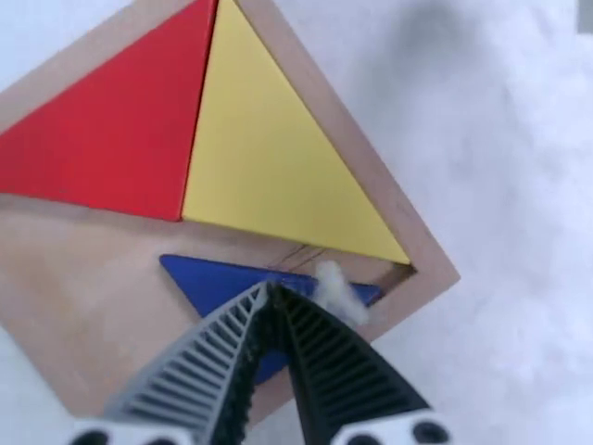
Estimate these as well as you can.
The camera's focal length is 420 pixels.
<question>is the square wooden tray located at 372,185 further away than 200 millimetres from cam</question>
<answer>no</answer>
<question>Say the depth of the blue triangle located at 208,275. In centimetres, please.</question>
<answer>Close to 13 centimetres.</answer>
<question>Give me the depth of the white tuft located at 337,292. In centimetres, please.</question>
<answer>It's roughly 13 centimetres from the lens.</answer>
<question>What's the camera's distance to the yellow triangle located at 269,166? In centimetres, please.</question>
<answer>Close to 13 centimetres.</answer>
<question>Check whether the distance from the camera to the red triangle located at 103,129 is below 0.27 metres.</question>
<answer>yes</answer>
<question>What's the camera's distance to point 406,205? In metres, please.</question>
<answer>Around 0.13 metres.</answer>
